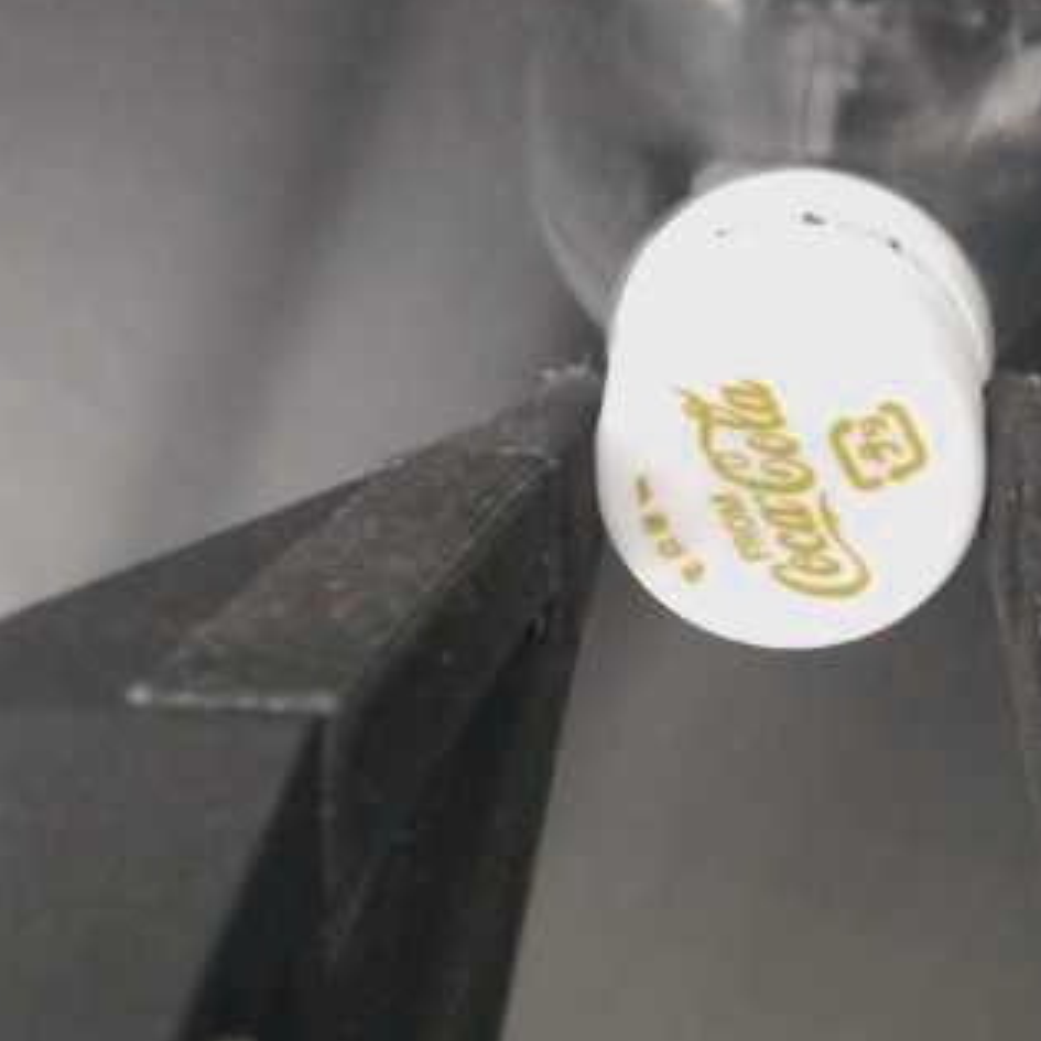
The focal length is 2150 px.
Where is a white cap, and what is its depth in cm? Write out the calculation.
Position in the image: (794, 411)
Opposite edges: (781, 645), (804, 170)
Size in pixels = sqrt((804 - 781)^2 + (645 - 170)^2) = 476 px
True size ≈ 3.6 cm
Distance = focal length * true size / size in pixels = 2150 * 3.6 / 476 = 16.3 cm
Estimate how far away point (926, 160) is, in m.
0.200
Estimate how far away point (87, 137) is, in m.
0.360
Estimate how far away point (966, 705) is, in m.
0.392
